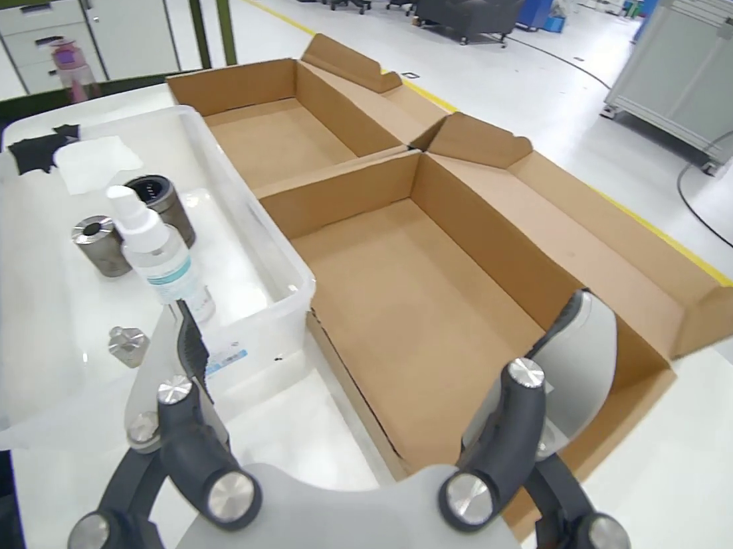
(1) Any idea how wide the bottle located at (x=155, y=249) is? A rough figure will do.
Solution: Maybe 0.04 m.
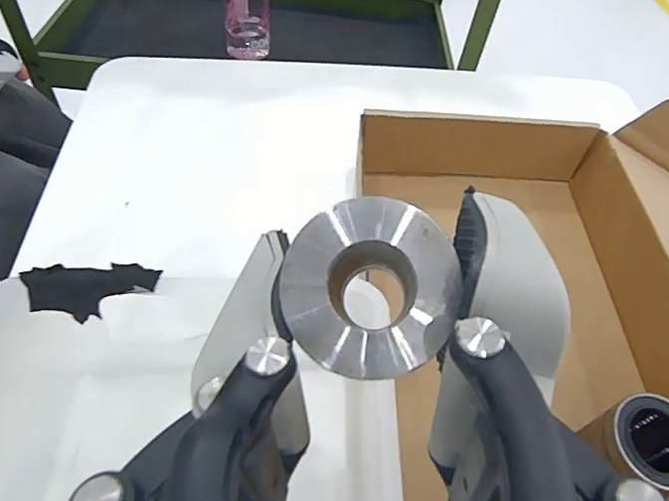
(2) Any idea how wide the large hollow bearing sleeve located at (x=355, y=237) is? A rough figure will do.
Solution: Maybe 0.04 m.
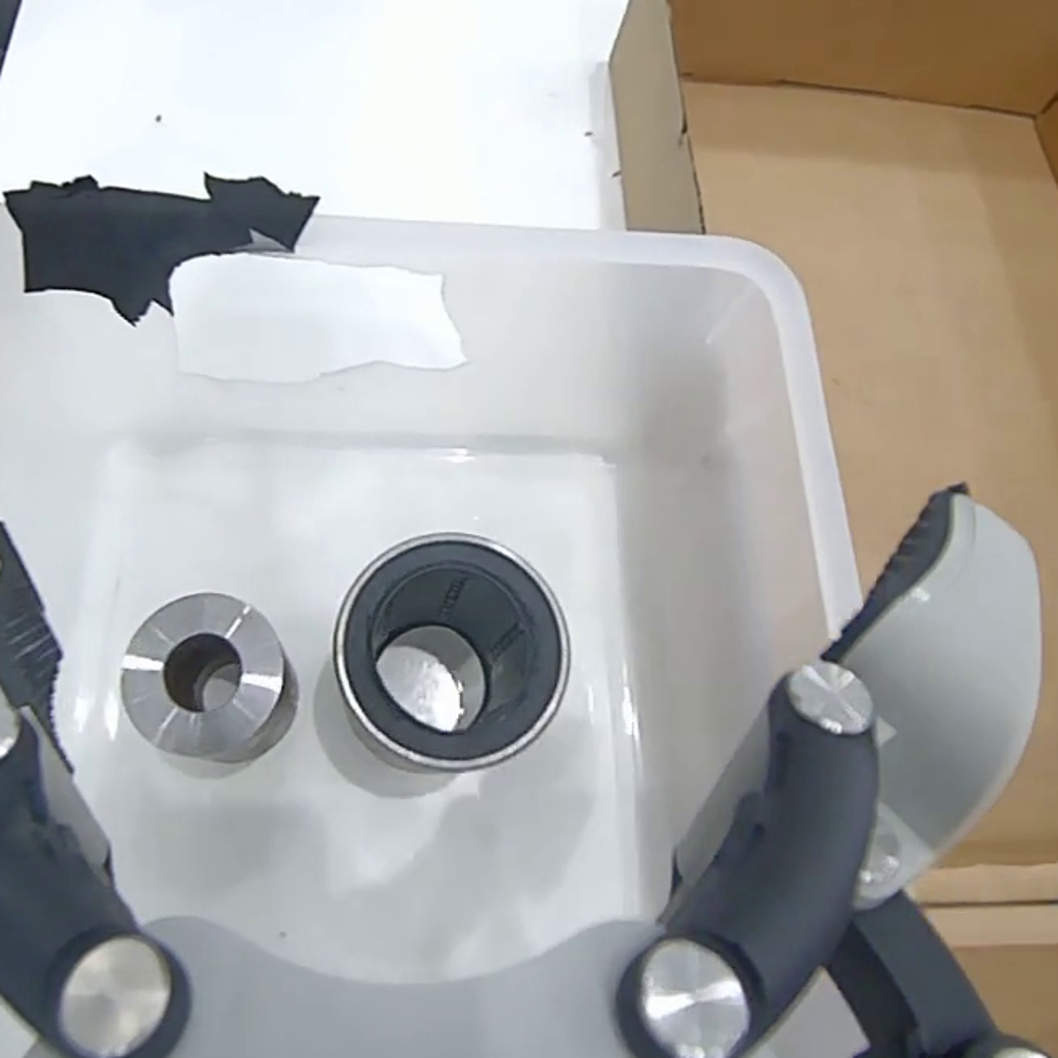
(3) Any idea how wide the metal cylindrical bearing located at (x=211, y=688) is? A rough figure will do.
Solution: Maybe 0.04 m.
